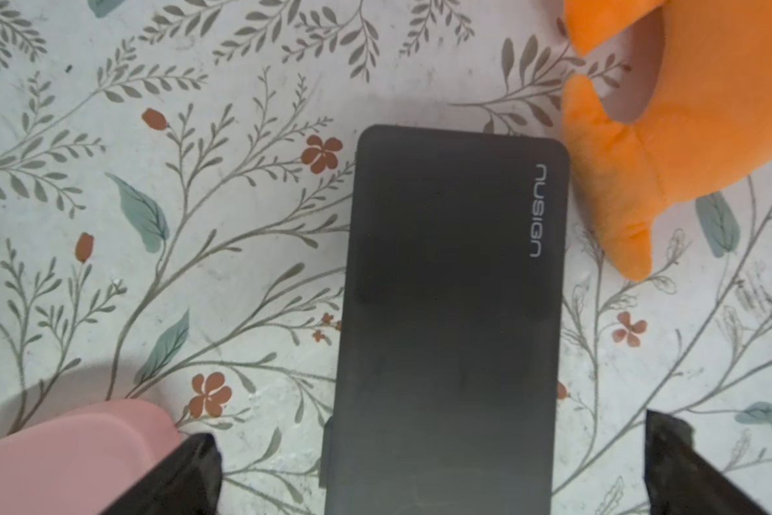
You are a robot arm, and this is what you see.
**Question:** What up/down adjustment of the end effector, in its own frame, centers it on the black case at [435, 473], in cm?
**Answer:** Down: 4.2cm.

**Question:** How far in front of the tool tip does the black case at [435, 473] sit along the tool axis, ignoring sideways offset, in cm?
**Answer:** 2.6cm.

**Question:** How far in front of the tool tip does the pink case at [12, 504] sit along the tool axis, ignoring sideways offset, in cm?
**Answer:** 3.0cm.

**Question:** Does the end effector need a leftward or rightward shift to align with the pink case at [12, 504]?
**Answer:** Left.

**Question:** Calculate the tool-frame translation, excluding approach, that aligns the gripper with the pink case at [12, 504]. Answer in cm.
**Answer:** Left: 14.6cm, then down: 6.4cm.

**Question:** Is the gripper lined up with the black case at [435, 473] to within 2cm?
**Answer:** No.

